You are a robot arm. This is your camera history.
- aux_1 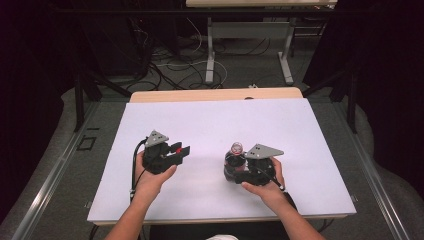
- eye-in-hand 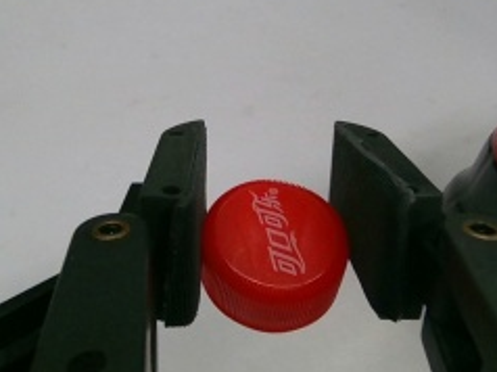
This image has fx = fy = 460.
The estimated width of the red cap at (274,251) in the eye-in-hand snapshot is 1.1 in.
